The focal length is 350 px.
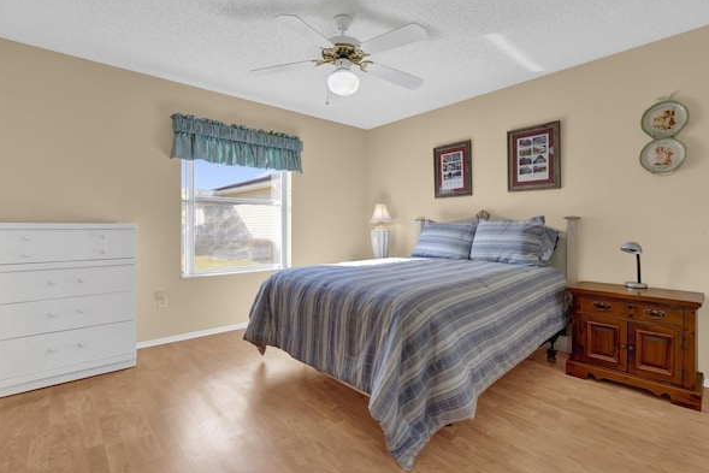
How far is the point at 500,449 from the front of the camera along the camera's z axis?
1661 mm

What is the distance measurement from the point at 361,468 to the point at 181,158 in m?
2.89

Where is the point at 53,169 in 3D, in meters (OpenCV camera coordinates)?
(-2.26, -0.51, 2.71)

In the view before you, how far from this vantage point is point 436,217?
3.98 metres

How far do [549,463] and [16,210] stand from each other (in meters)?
3.63

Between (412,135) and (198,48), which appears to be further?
(412,135)

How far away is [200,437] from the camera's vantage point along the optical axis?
1.80 meters

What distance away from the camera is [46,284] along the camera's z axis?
2.39 metres

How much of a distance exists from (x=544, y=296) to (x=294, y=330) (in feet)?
5.73

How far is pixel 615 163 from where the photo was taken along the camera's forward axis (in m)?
2.67

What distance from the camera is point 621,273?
8.68 ft

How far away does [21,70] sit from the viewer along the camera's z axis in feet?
8.47

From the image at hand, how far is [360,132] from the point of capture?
472 cm

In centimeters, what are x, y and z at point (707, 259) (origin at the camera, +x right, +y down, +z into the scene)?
(233, 15, 228)

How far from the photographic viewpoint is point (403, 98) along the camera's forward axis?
3.65 metres

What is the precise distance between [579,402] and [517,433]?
24.3 inches

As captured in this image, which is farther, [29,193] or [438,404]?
[29,193]

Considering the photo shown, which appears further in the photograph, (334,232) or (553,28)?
(334,232)

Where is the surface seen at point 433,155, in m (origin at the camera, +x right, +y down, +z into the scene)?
(0.90, -0.91, 3.96)

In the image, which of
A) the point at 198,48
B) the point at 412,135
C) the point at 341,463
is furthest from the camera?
the point at 412,135

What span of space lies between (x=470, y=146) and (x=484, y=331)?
231cm

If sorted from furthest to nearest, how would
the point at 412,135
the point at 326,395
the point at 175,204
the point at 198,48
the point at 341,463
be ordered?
1. the point at 412,135
2. the point at 175,204
3. the point at 198,48
4. the point at 326,395
5. the point at 341,463

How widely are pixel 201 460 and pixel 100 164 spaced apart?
8.03 ft
